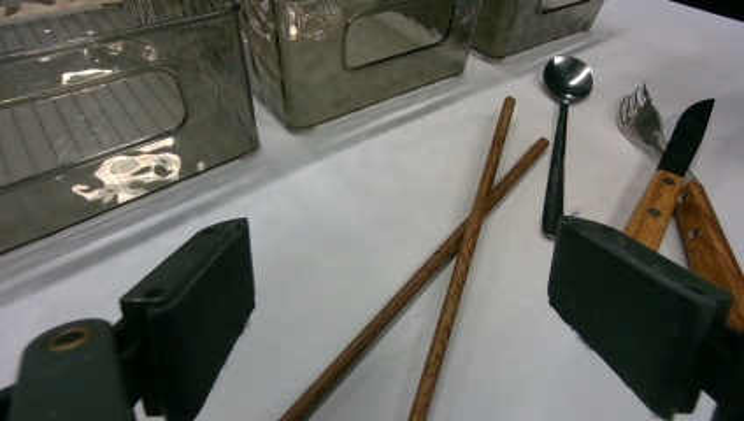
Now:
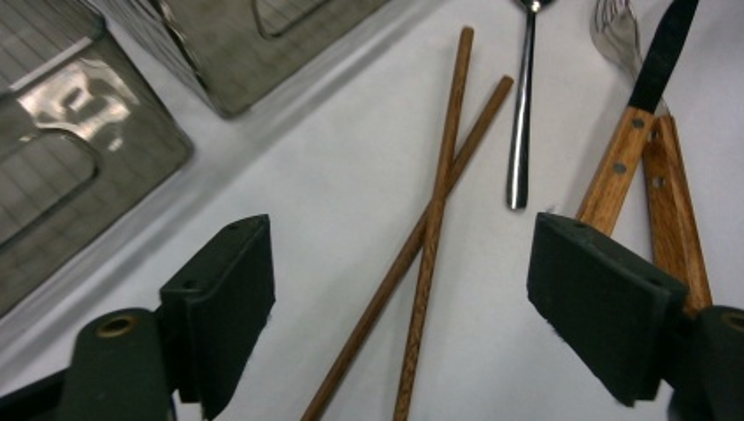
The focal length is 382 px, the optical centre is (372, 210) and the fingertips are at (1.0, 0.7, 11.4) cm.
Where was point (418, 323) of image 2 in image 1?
[450, 311]
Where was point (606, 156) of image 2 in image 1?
[639, 204]
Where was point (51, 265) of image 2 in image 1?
[104, 206]
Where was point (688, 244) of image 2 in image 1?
[736, 283]
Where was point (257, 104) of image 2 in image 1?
[321, 125]
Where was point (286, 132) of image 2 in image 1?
[342, 149]
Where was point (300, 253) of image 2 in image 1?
[337, 239]
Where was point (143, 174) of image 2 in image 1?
[207, 153]
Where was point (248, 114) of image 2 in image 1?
[311, 132]
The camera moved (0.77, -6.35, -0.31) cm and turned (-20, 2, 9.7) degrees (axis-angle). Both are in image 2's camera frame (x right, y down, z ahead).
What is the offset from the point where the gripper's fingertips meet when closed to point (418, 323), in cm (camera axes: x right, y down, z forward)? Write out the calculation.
Same point in image 1: (450, 311)
Lens distortion: small
With the camera's turn undone = (450, 311) rotated by (20, -2, -9.7) degrees = (439, 163)
Parallax in y = 163 − 323 = -160 px
Pixels from centre = 163 − 210 = -47 px
Depth = (focal length × move down − pixels from centre × move ahead) ÷ parallax = (382 × (-6.35) − (-47) × (-0.31)) ÷ (-160) = (-2425.7 − 14.57) ÷ (-160) = -2440.27 ÷ (-160) = 15.3 cm
Right of the camera = (x − centre x) × depth ÷ focal length = (418 − 372) × 15.3 ÷ 382 = 1.8 cm
Down from the camera = (y − centre y) × depth ÷ focal length = (323 − 210) × 15.3 ÷ 382 = 4.5 cm
Offset = (right, down, depth) − fingertips = (1.8, 4.5, 15.3) − (1.0, 0.7, 11.4) = (0.8, 3.8, 3.9) cm
Would the fingertips close on that exact spot? no
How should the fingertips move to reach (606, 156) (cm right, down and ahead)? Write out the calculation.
Same point in image 1: (639, 204)
Lens distortion: small
With the camera's turn undone = (639, 204) rotated by (20, -2, -9.7) degrees = (626, 18)
Parallax in y = 18 − 156 = -138 px
Pixels from centre = 18 − 210 = -192 px
Depth = (focal length × move down − pixels from centre × move ahead) ÷ parallax = (382 × (-6.35) − (-192) × (-0.31)) ÷ (-138) = (-2425.7 − 59.52) ÷ (-138) = -2485.22 ÷ (-138) = 18.0 cm
Right of the camera = (x − centre x) × depth ÷ focal length = (606 − 372) × 18.0 ÷ 382 = 11.0 cm
Down from the camera = (y − centre y) × depth ÷ focal length = (156 − 210) × 18.0 ÷ 382 = -2.5 cm
Offset = (right, down, depth) − fingertips = (11.0, -2.5, 18.0) − (1.0, 0.7, 11.4) = (10.0, -3.2, 6.6) cm
Would the fingertips close on that exact spot? no
